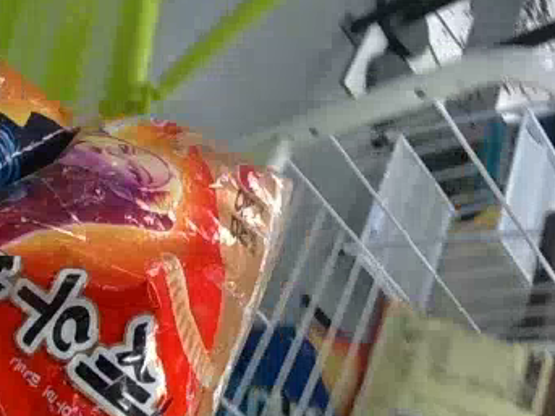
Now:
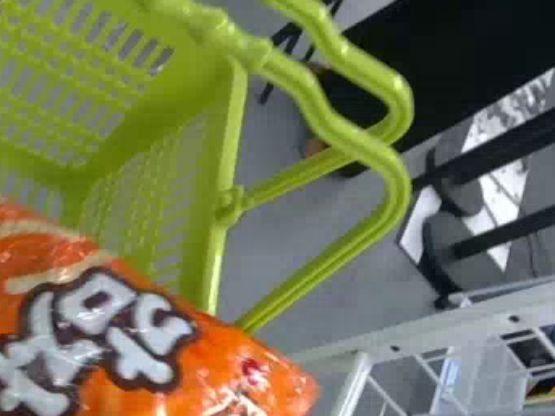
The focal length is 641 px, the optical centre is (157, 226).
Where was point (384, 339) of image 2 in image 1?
[305, 122]
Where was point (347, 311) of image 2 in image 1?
hidden
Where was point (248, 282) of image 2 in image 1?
[193, 117]
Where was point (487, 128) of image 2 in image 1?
out of view
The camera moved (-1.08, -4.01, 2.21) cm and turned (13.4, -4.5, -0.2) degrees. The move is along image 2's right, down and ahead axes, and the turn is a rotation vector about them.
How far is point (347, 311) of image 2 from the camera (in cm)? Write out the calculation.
In image 1: hidden, so can't triangulate
Estimated depth ≈ 195.1 cm
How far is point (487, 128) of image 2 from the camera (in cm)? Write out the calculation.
In image 1: out of view, so can't triangulate
Estimated depth ≈ 283.5 cm
